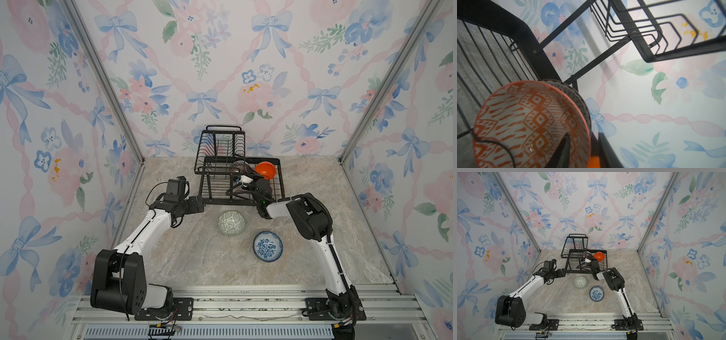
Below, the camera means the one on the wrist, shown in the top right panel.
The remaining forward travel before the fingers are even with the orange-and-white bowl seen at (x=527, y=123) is 0.033 meters.
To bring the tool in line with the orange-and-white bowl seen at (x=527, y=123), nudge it left.
